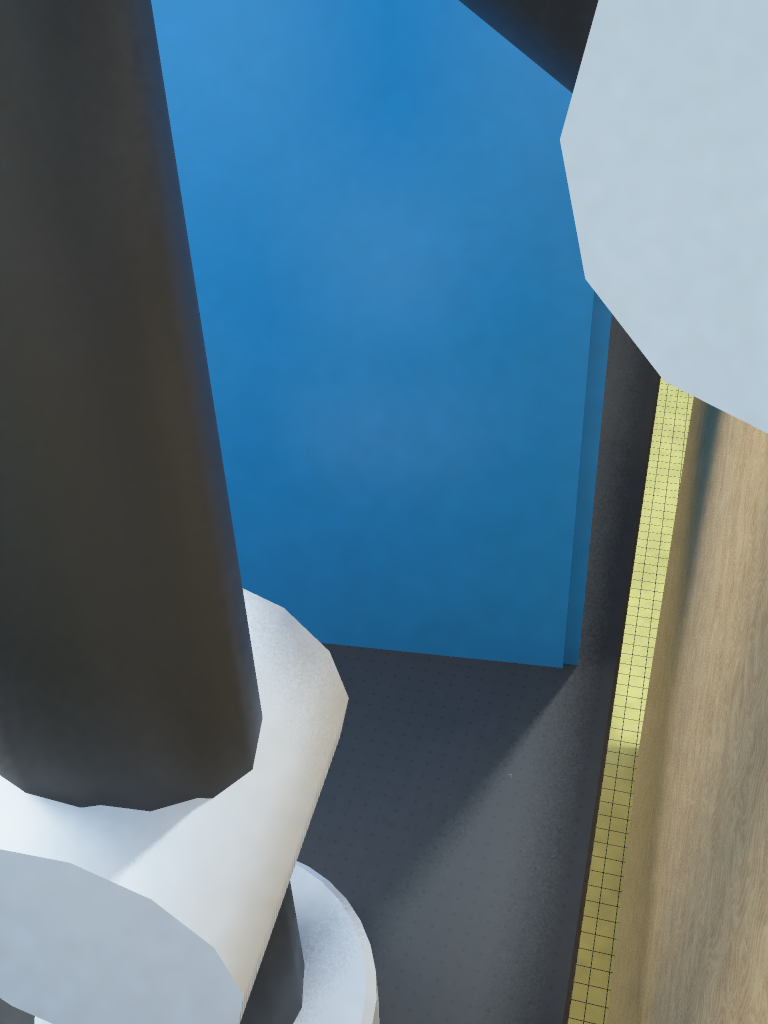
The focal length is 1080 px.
Estimate how far from the lens the spot at (303, 244) is. In cm, please. It's roughly 48.1 cm from the lens.
Taking depth into account, what's the distance between the spot at (321, 1004) and the spot at (265, 35) in cm? Looks like 38.6 cm.
need distance the spot at (515, 579) to the spot at (524, 63)
In cm, please. Roughly 26.6 cm.
distance from camera to the spot at (412, 590) in cm? 59.9 cm from the camera.
